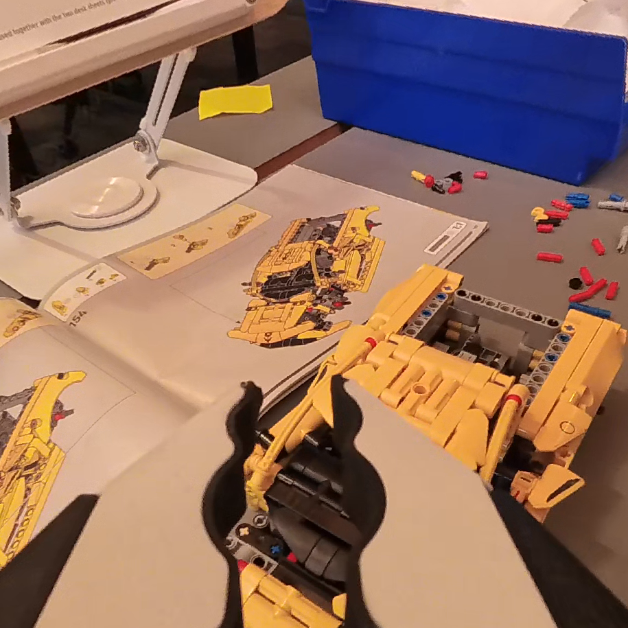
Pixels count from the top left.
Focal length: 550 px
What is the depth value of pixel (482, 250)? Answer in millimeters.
Approximately 412 millimeters

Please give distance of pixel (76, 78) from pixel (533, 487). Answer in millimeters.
Approximately 330 millimeters

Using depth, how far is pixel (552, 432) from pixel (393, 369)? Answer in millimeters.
Approximately 69 millimeters

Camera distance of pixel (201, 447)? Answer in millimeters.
Approximately 102 millimeters

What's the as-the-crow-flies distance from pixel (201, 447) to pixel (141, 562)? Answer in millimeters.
Approximately 30 millimeters

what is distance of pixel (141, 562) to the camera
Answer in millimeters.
Approximately 74 millimeters

